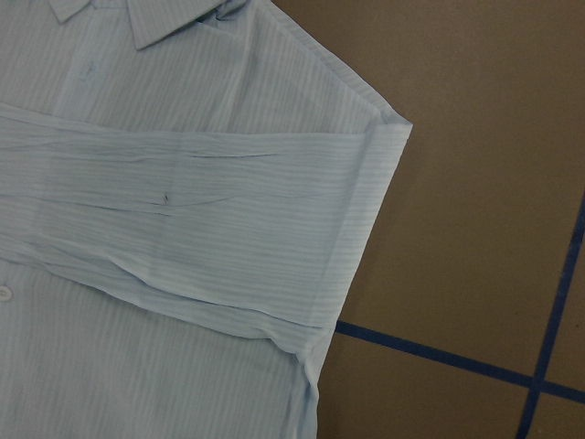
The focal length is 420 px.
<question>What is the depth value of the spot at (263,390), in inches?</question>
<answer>The spot at (263,390) is at a depth of 13.2 in.</answer>
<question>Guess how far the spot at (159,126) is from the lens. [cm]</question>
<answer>The spot at (159,126) sits 34.3 cm from the camera.</answer>
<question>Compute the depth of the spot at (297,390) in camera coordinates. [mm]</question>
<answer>Along the camera's viewing axis, the spot at (297,390) is 331 mm out.</answer>
